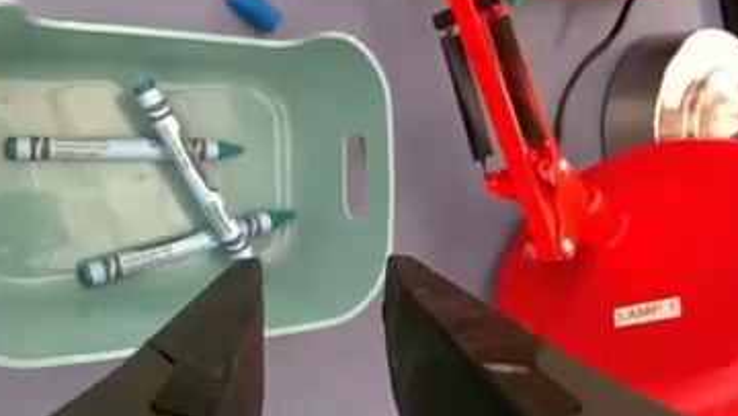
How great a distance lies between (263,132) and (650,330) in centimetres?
17.6

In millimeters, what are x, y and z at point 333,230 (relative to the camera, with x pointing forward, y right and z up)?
(270, -15, -9)

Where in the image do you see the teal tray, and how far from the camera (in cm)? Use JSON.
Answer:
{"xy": [152, 179], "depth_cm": 25.2}

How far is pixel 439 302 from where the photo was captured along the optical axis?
8.9cm

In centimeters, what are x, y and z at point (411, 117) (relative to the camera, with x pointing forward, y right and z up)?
(33.3, 1.9, 4.5)

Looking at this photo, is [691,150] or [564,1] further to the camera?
[564,1]

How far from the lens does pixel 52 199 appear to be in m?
0.229

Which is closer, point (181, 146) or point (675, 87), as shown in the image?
point (181, 146)

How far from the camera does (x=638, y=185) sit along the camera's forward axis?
0.339 metres

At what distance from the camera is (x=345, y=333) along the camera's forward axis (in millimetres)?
314

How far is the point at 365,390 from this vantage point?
32.3 cm

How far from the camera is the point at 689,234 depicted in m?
0.306

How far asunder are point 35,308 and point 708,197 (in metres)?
0.278

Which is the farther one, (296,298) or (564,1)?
(564,1)

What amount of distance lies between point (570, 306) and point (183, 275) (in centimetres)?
17.2

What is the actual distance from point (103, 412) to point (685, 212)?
0.302 meters

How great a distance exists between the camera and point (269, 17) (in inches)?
10.73

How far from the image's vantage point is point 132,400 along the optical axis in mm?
59
